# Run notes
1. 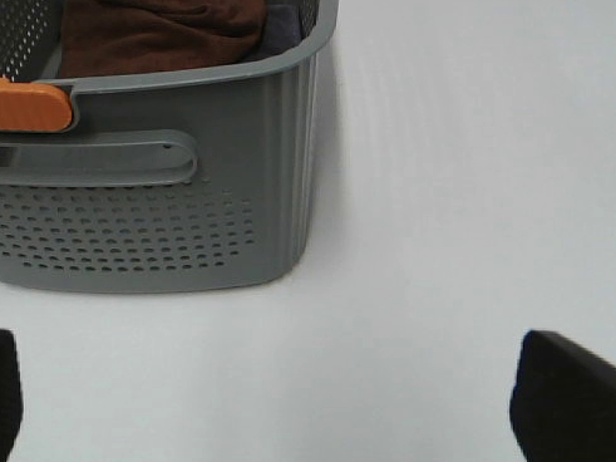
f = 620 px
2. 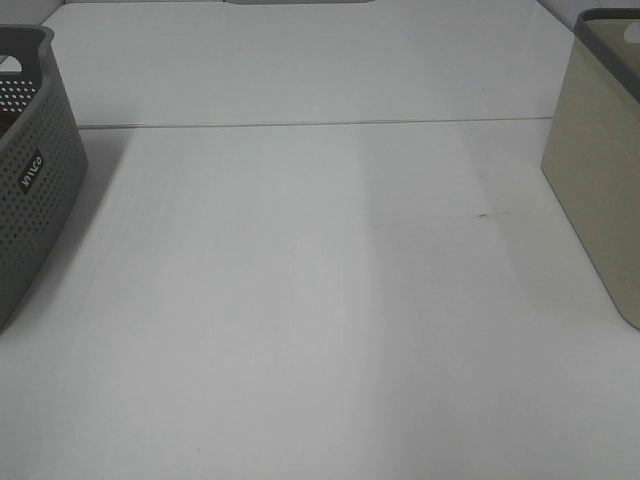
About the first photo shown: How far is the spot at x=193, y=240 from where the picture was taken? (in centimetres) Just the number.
34.0

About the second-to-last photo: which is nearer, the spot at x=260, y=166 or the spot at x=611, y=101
spot at x=260, y=166

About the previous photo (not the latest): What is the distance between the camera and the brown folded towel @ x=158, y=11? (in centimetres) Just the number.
47.7

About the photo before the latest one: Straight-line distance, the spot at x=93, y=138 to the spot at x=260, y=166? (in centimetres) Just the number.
7.7

